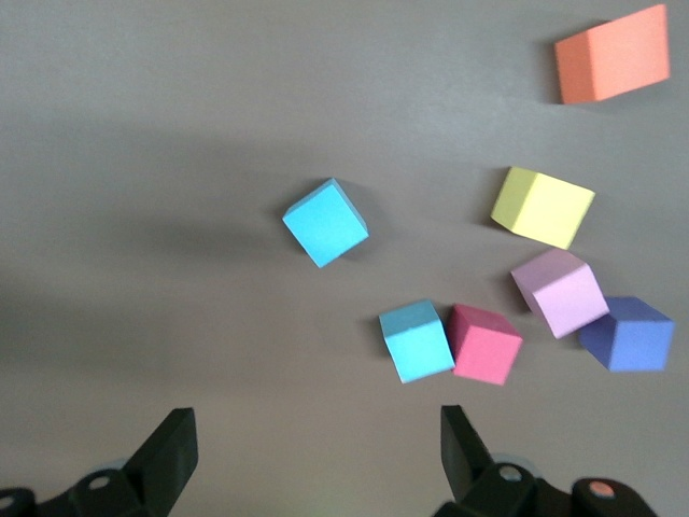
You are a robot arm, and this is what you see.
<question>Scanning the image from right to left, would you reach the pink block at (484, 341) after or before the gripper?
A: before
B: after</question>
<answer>A</answer>
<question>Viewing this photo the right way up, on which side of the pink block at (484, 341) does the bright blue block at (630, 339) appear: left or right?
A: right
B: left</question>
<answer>A</answer>
